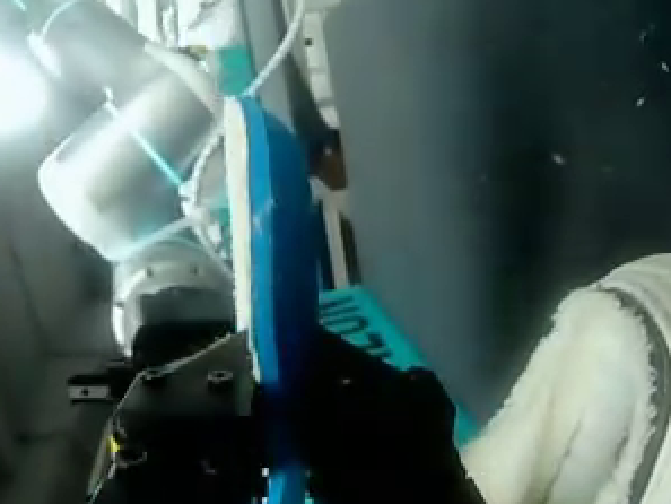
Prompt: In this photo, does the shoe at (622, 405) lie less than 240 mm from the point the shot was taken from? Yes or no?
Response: Yes

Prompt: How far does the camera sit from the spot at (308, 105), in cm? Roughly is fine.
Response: 120 cm

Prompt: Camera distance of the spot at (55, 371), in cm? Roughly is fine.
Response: 410 cm

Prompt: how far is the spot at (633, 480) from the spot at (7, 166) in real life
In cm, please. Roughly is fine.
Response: 481 cm

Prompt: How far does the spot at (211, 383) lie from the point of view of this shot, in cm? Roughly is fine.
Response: 9 cm

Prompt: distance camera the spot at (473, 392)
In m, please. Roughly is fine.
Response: 0.37 m

